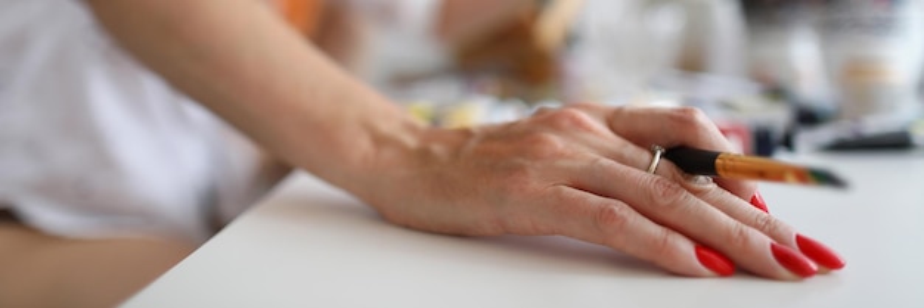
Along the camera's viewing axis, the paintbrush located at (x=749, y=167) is 468 millimetres out.
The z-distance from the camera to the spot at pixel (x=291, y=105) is 587 millimetres.
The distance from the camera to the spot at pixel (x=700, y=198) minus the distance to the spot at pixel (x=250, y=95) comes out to -93 millimetres.
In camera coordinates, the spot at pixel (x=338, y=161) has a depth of 578 millimetres.
